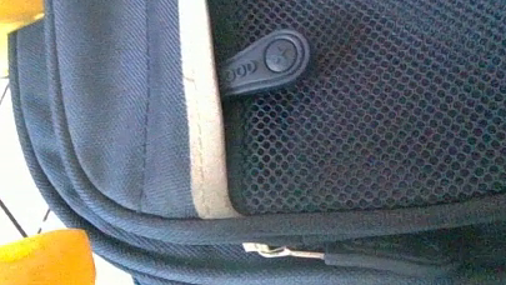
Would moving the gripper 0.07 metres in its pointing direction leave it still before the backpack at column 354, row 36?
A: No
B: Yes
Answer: A: No
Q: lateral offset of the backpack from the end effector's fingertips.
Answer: Right by 0.012 metres.
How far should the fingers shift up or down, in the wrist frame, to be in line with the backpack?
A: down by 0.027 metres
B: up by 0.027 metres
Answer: B: up by 0.027 metres
